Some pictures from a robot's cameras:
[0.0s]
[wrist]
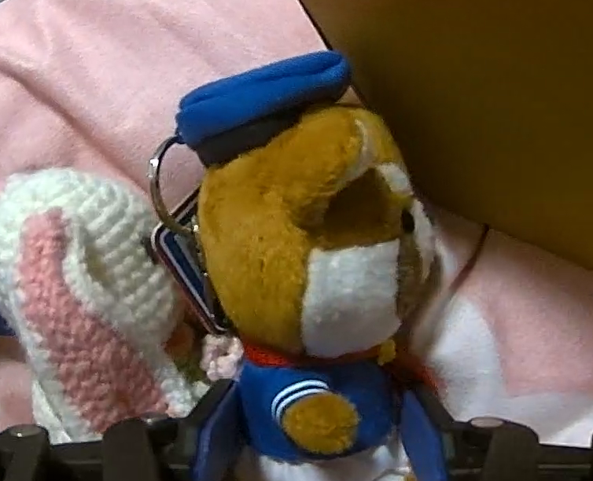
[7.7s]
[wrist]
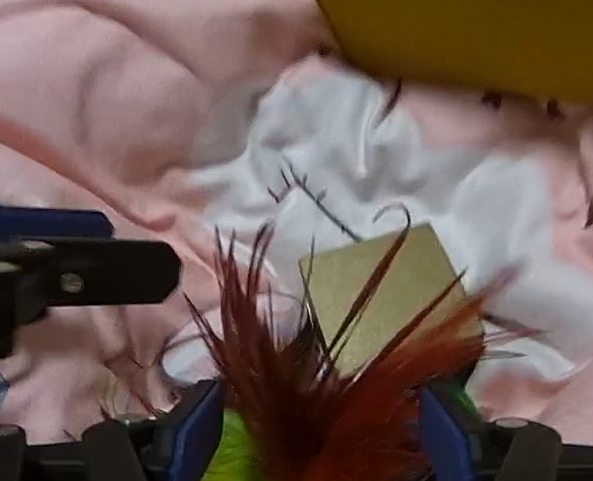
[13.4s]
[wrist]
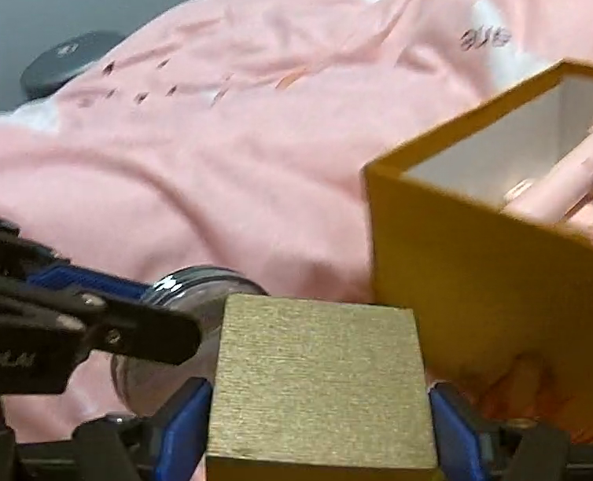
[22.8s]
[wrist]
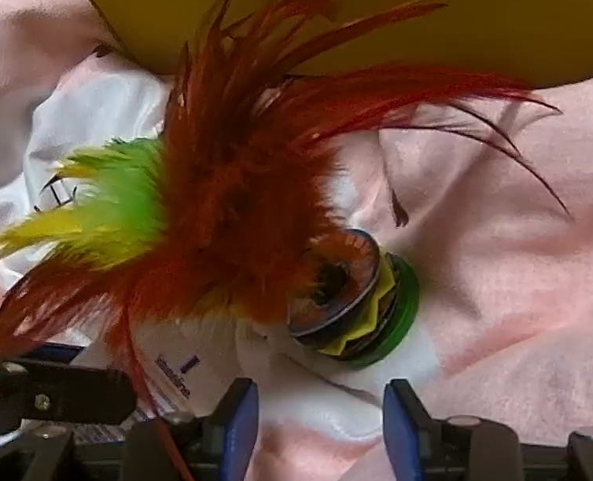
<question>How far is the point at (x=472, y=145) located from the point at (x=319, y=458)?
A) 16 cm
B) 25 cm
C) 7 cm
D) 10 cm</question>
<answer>D</answer>
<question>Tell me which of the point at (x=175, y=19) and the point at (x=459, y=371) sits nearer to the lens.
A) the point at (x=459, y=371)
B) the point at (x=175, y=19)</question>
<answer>A</answer>
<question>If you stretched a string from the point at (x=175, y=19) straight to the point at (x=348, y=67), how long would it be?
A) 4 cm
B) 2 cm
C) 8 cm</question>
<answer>C</answer>
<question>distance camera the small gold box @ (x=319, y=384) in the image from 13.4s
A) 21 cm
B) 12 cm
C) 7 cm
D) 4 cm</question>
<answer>B</answer>
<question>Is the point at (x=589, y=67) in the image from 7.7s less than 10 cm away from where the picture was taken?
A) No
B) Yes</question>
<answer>A</answer>
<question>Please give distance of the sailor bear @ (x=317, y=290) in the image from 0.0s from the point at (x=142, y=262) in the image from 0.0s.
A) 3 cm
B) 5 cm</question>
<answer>B</answer>
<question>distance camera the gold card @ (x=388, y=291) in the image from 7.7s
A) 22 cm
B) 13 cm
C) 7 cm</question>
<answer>A</answer>
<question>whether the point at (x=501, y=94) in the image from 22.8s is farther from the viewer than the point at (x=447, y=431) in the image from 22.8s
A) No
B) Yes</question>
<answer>B</answer>
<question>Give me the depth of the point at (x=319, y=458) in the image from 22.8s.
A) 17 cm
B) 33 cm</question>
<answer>A</answer>
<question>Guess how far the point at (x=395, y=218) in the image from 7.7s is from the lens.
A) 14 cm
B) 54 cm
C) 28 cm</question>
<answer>C</answer>
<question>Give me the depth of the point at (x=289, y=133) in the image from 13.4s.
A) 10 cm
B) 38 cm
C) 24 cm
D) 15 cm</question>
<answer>B</answer>
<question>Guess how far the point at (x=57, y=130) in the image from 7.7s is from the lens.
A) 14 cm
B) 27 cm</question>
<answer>B</answer>
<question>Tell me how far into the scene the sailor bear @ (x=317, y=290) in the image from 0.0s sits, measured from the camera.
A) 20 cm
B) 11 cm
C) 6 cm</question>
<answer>B</answer>
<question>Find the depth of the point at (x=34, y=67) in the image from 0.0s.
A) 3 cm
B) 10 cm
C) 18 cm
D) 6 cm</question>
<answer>C</answer>
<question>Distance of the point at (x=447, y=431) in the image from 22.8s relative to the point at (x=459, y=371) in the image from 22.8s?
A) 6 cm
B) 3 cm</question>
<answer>A</answer>
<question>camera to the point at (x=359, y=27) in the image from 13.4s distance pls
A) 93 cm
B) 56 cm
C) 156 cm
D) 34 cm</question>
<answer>B</answer>
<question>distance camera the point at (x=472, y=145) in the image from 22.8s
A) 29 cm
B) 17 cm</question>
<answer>B</answer>
